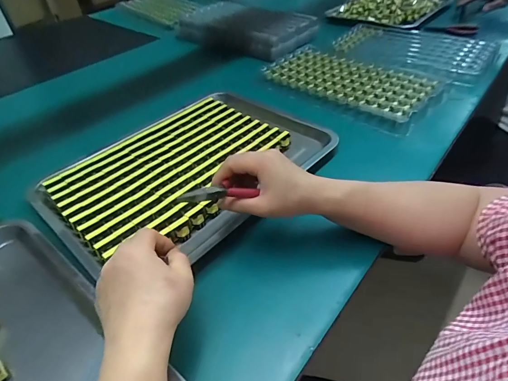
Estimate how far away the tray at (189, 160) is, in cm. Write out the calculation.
Edge pixels: (77, 259), (333, 131)
Actual size ≈ 43.3 cm
Apparent size = sqrt((333 - 77)^2 + (259 - 131)^2) = 286 px
Focal length ≈ 330 px
Distance from the camera = focal length * actual size / apparent size = 330 * 43.3 / 286 = 50.0 cm
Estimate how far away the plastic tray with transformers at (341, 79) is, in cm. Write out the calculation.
Edge pixels: (279, 60), (425, 103)
Actual size ≈ 31.5 cm
Apparent size = sqrt((425 - 279)^2 + (103 - 60)^2) = 152 px
Distance from the camera = focal length * actual size / apparent size = 330 * 31.5 / 152 = 68.4 cm
